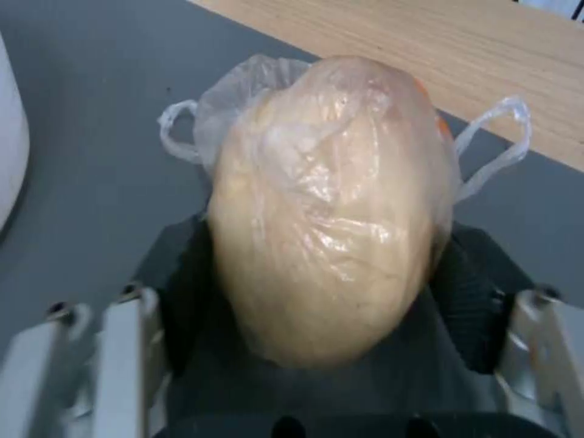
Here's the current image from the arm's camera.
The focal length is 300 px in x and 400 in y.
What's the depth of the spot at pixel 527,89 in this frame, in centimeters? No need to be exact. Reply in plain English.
The camera's distance to the spot at pixel 527,89 comes out to 20 cm.
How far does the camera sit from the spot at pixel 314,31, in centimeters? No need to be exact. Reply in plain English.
The distance between the lens and the spot at pixel 314,31 is 22 cm.
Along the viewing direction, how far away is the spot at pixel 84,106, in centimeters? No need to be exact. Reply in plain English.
The spot at pixel 84,106 is at a depth of 15 cm.
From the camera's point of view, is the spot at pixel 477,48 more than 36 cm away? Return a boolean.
False
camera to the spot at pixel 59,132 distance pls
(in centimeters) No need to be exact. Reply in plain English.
The spot at pixel 59,132 is at a depth of 13 cm.
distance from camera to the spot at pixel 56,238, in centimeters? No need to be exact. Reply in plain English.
In camera coordinates, the spot at pixel 56,238 has a depth of 11 cm.
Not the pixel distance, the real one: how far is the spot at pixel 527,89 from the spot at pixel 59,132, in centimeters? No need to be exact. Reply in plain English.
The spot at pixel 527,89 and the spot at pixel 59,132 are 28 cm apart.
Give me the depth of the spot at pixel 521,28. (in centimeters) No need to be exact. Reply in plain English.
The spot at pixel 521,28 appears at a camera distance of 27 cm.
